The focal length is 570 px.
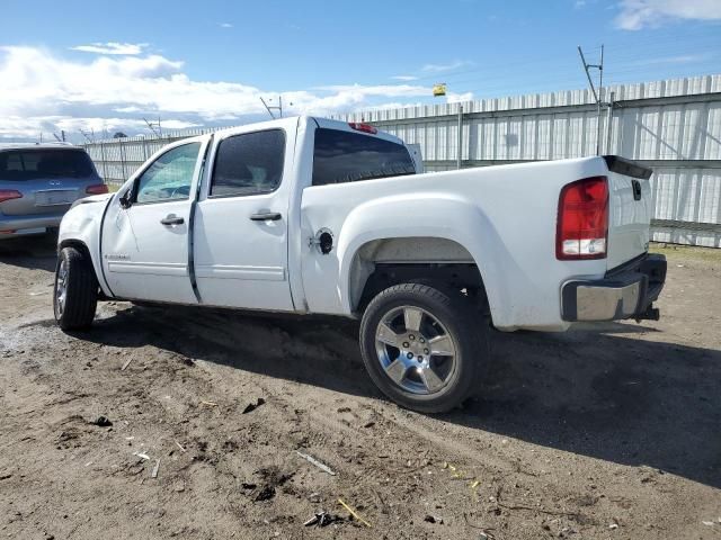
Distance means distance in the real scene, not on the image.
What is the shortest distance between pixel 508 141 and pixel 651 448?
29.9 ft

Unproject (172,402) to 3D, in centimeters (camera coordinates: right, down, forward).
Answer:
(-128, 90, 388)

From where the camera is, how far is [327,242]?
3.74m

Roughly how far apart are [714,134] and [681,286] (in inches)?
136

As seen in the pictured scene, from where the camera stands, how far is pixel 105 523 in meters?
2.56

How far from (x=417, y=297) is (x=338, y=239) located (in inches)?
25.6

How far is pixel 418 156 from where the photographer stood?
5438mm

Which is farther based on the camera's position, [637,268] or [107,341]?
[107,341]

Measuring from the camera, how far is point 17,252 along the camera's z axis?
10.4 metres

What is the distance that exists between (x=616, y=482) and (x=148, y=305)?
427 centimetres

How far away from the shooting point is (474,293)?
3.82 m

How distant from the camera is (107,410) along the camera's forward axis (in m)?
3.77

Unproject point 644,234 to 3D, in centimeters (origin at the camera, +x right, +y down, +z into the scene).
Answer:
(194, -24, 389)

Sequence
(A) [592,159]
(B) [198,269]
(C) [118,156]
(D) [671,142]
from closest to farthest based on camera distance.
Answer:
(A) [592,159] < (B) [198,269] < (D) [671,142] < (C) [118,156]

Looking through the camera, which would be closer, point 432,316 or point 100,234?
point 432,316

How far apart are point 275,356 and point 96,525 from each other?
230cm

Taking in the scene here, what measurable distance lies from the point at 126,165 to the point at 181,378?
2369 cm

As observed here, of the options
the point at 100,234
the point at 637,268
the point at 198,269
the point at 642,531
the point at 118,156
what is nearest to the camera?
the point at 642,531

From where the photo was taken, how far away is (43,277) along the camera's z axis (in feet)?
27.2

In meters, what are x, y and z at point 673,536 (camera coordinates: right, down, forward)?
(1.33, 1.13, 2.43)

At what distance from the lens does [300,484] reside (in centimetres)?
283

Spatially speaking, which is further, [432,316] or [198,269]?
[198,269]

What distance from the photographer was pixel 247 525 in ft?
8.26
